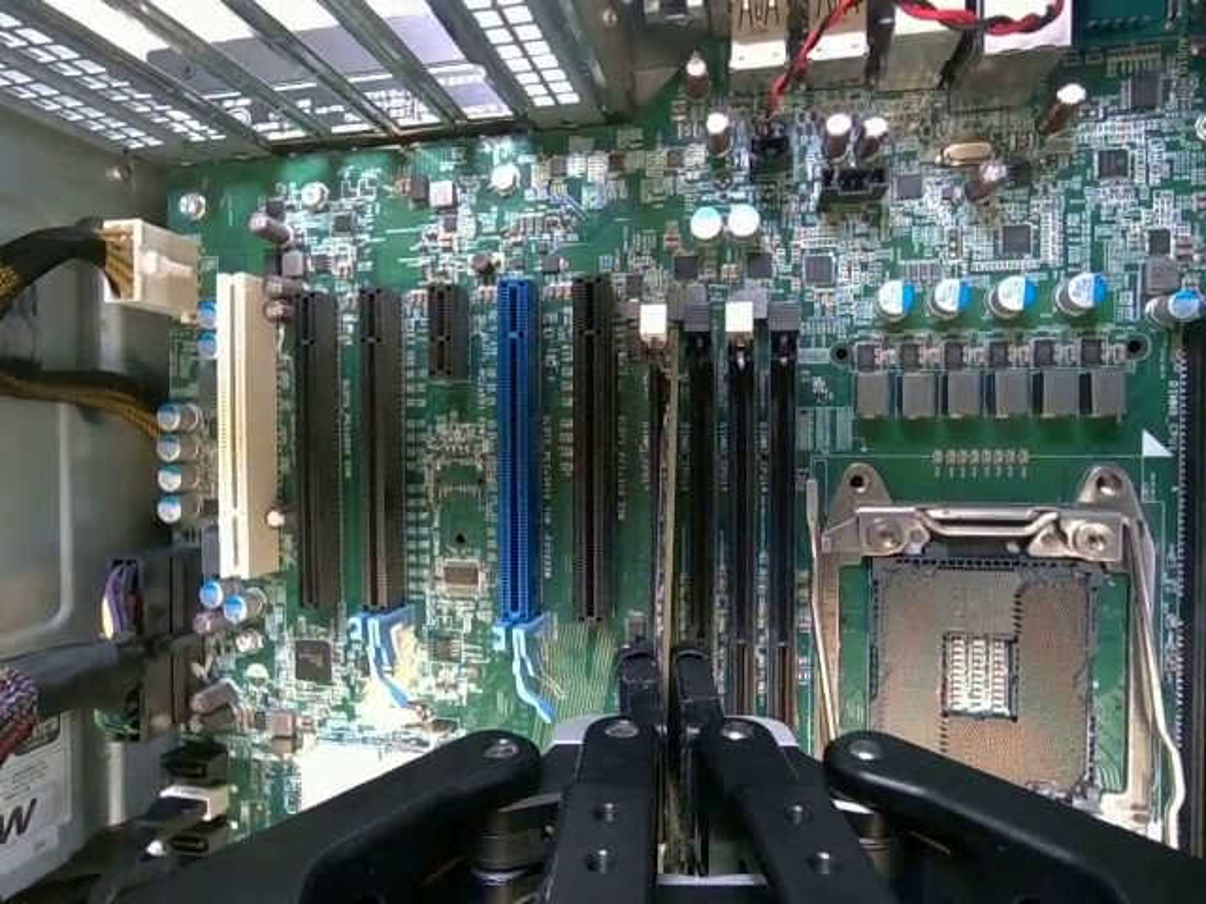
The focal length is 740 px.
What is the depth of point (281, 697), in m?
0.222
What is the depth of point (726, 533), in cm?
19.1
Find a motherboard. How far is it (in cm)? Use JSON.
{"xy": [805, 394], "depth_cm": 18.8}
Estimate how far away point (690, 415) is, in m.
0.191
